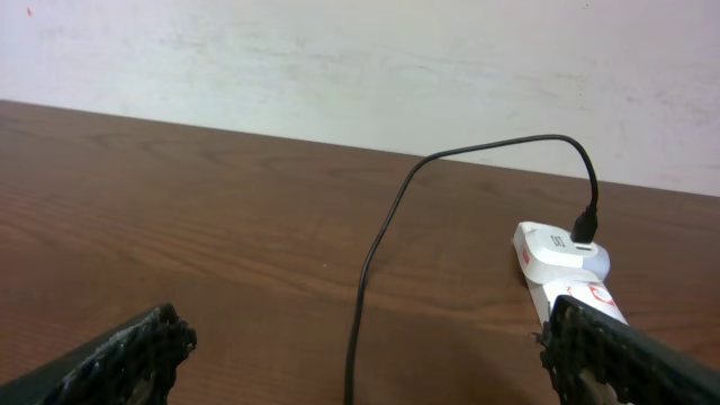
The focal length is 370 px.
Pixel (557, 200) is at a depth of 47.8 centimeters.
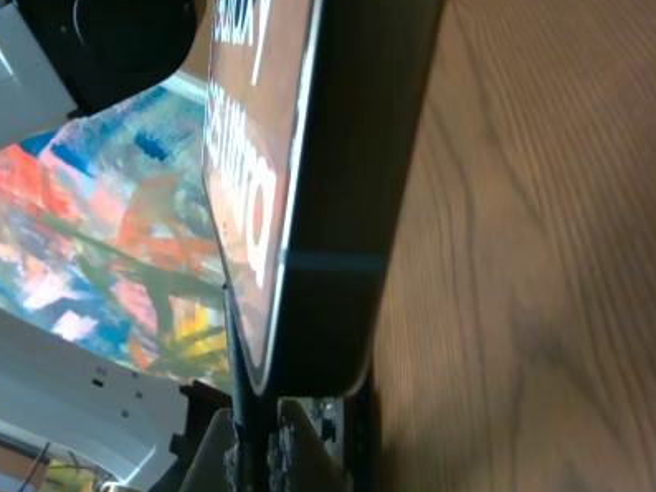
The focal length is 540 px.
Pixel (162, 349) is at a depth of 129.6 centimeters.
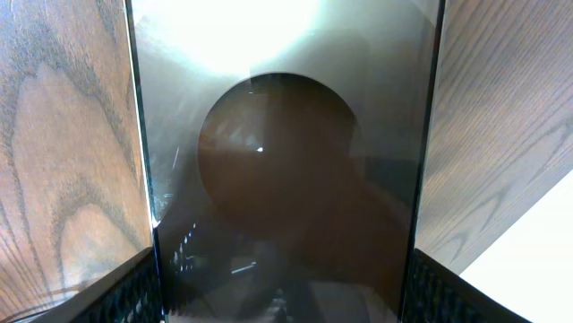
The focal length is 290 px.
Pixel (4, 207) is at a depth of 20.9 centimeters.
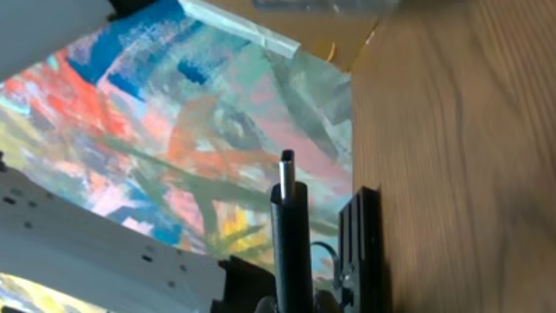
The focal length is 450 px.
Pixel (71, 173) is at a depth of 117.3 centimeters.
